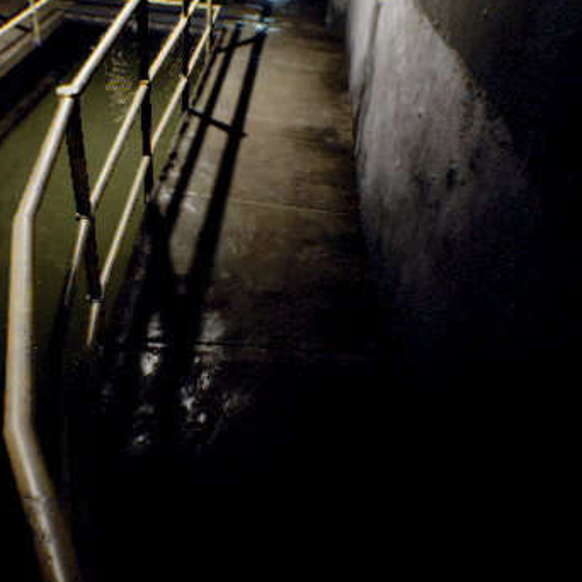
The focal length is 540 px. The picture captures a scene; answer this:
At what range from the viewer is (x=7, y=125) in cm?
519

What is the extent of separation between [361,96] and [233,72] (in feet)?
5.08

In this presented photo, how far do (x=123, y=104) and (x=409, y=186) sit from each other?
498 cm

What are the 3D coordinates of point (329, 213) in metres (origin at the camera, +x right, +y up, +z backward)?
(0.24, 0.52, -3.57)

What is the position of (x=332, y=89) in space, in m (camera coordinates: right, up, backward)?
(0.38, 1.91, -5.04)

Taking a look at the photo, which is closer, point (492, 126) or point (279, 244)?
point (492, 126)

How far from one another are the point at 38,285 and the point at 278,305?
225 centimetres

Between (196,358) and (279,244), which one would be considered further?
(279,244)

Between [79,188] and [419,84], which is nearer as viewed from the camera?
[79,188]

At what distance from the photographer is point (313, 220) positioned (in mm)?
3496

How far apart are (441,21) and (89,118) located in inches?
195

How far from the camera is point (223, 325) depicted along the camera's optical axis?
2.74 metres

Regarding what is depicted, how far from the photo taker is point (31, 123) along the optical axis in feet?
18.3

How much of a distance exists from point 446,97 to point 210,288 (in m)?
1.49

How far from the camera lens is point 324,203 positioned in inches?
144

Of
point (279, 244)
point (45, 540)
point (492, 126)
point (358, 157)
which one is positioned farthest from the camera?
point (358, 157)

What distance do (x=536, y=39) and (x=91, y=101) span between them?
6035mm

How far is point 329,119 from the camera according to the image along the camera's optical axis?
457cm

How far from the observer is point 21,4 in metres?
5.83

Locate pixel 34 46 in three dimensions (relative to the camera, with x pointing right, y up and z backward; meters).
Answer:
(-2.62, 2.51, -5.19)

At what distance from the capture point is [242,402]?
8.00ft

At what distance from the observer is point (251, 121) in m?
4.38

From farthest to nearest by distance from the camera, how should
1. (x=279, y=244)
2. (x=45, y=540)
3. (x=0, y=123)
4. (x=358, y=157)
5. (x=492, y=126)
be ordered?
1. (x=0, y=123)
2. (x=358, y=157)
3. (x=279, y=244)
4. (x=492, y=126)
5. (x=45, y=540)
